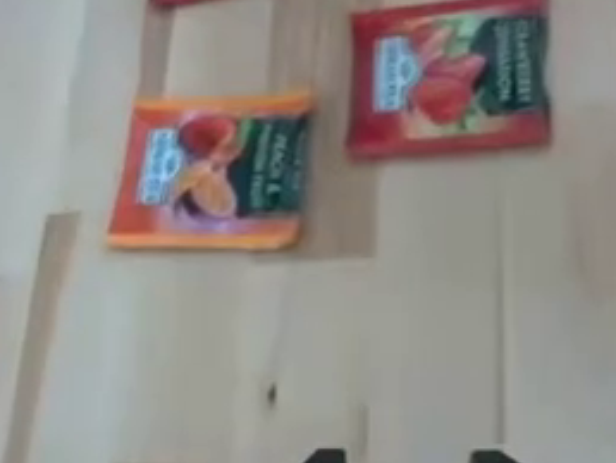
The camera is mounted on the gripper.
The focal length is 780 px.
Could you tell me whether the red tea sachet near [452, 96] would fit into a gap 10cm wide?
yes
